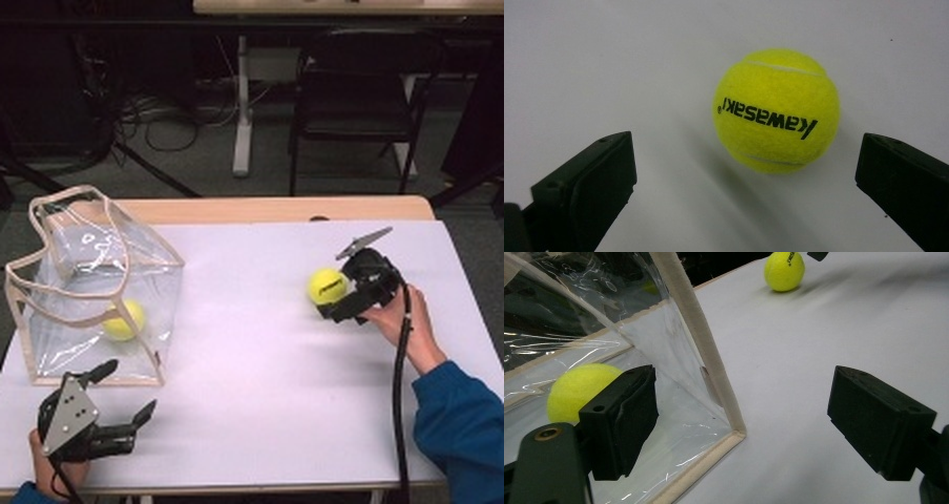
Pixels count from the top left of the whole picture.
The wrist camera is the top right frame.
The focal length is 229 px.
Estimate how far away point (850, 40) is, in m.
0.18
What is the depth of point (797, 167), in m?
0.12
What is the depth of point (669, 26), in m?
0.19
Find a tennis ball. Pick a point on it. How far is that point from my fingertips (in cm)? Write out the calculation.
Where the fingertips would meet: at (743, 139), depth ≈ 11.2 cm
Tennis ball: at (775, 110), depth ≈ 9.6 cm
Forward = object depth − fingertip depth = 9.6 − 11.2 = -1.6 cm
Right of the fingertips ≈ 1.2 cm
Down from the fingertips ≈ -1.3 cm
Straight-line distance = √(forward² + right² + down²) = √((-1.6)² + 1.2² + (-1.3)²) = 2.4 cm
